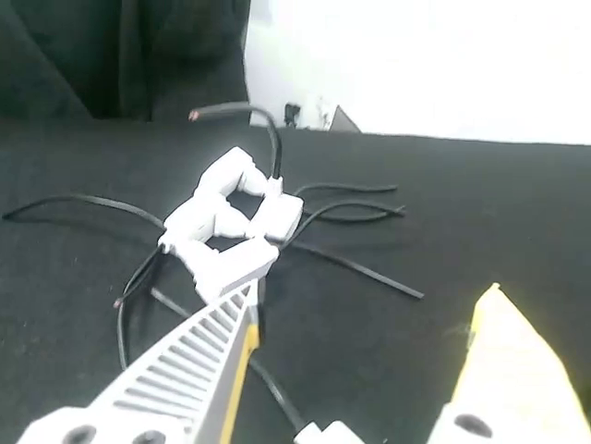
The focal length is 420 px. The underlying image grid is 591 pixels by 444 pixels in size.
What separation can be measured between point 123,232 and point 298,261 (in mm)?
131

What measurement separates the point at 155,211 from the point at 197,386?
26.4 cm

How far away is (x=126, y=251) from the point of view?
0.294m

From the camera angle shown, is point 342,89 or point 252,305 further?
point 342,89

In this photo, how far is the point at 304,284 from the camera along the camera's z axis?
0.304m

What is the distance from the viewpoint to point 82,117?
16.41 inches

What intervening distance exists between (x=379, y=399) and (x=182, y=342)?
186 mm

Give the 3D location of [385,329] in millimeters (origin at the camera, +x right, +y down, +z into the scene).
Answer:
(68, 77, 287)

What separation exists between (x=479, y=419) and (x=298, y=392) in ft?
0.591

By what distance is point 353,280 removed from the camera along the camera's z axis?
12.45 inches

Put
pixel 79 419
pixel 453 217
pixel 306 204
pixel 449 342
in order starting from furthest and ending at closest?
pixel 453 217 → pixel 306 204 → pixel 449 342 → pixel 79 419

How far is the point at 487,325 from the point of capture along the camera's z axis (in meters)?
0.100

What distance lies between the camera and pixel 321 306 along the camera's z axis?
29.1cm

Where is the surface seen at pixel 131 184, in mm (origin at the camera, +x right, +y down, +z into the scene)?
(-128, -27, 352)

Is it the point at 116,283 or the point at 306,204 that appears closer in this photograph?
the point at 116,283

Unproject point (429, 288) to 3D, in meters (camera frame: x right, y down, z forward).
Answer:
(0.112, 0.056, 0.327)

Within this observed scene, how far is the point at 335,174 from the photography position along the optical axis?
0.430 metres

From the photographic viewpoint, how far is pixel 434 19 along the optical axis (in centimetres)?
72.6

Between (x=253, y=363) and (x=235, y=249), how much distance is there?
75 mm

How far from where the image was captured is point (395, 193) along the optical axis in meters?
0.424

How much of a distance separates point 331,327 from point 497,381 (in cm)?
20.1

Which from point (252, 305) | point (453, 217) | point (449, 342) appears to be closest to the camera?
point (252, 305)

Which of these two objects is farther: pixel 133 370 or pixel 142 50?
pixel 142 50
